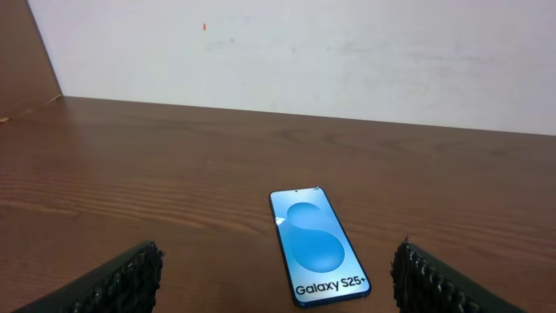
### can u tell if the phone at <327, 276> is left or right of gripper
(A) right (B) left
A

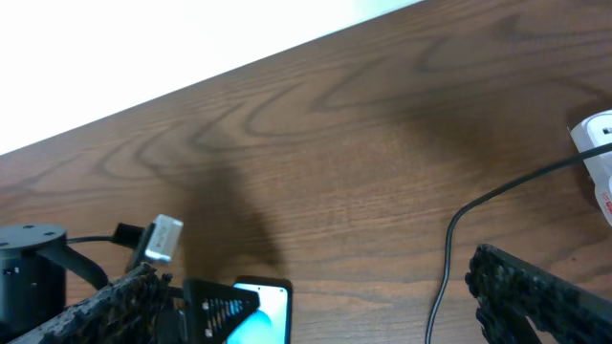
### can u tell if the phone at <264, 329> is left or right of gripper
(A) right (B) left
B

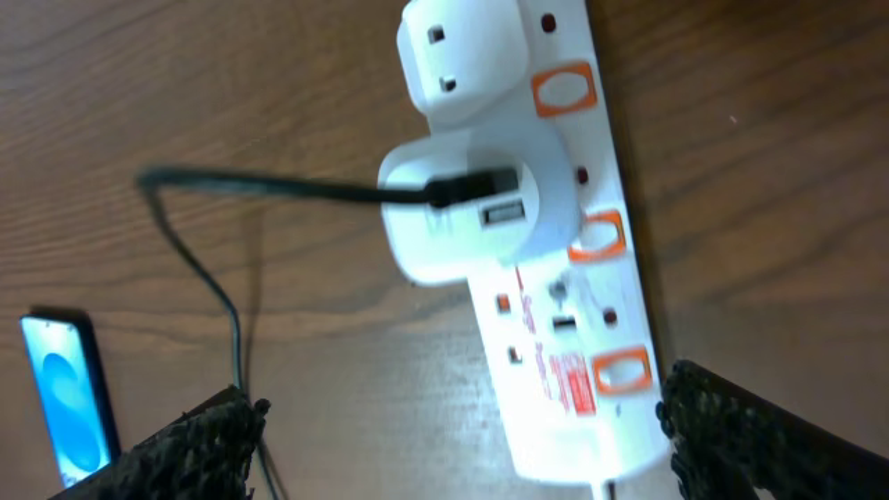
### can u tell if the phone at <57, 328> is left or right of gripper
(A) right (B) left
B

